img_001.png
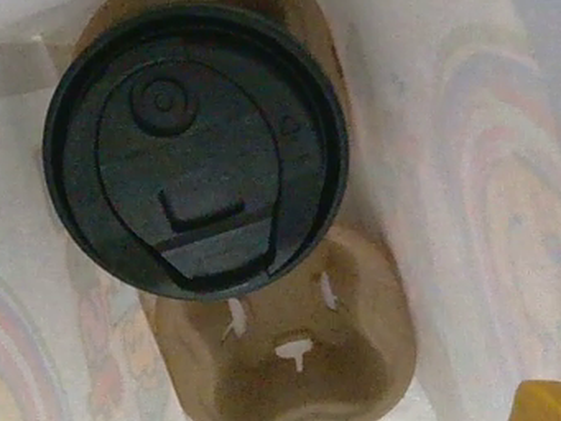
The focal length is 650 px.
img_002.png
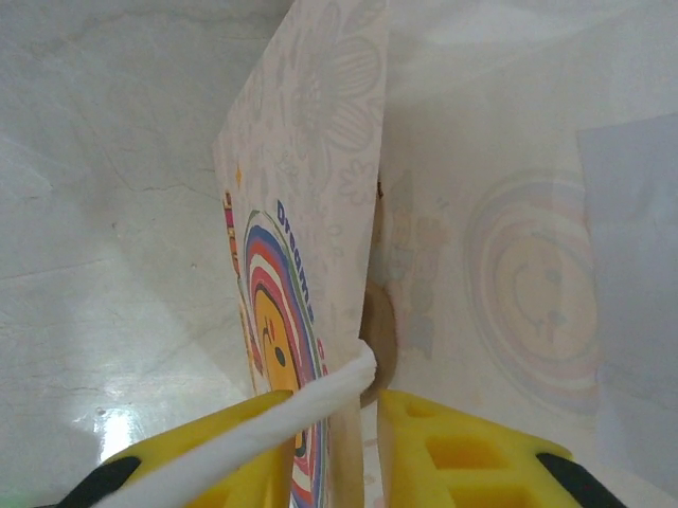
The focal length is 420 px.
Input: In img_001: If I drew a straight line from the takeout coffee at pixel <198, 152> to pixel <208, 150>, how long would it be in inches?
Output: Approximately 0.1 in.
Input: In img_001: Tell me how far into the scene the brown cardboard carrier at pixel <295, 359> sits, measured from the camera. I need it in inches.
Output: Approximately 13.0 in.
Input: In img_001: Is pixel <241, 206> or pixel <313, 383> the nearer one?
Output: Pixel <241, 206> is in front.
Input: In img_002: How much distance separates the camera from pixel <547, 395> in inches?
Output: Around 7.9 in.
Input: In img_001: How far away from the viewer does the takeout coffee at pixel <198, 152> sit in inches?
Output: 6.8 in.
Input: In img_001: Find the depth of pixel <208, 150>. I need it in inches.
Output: Maybe 6.8 in.
